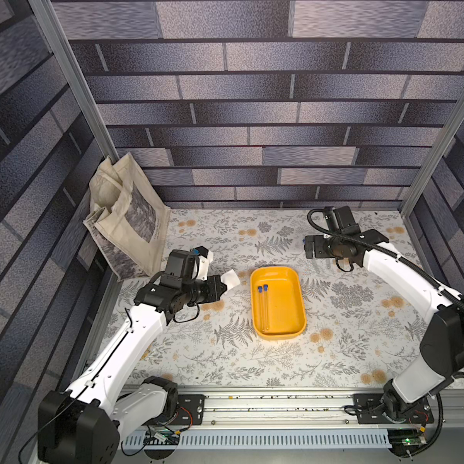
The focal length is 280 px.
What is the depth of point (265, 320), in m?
0.910
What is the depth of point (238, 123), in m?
0.976
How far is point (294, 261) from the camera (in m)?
1.065
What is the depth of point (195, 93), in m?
0.893
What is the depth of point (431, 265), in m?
1.096
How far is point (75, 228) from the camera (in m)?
0.858
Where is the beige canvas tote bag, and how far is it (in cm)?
(127, 220), 92.2 cm
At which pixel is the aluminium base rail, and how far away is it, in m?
(256, 412), 0.766 m
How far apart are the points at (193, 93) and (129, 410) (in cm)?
86.2
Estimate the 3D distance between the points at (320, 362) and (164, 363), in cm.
46.8
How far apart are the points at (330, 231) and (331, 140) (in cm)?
47.4
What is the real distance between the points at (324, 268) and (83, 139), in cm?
93.3
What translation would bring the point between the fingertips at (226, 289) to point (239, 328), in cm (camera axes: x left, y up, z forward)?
-3.4, -14.7, 9.8
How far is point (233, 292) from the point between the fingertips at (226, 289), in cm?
18.5
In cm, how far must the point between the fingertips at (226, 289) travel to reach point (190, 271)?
18.8
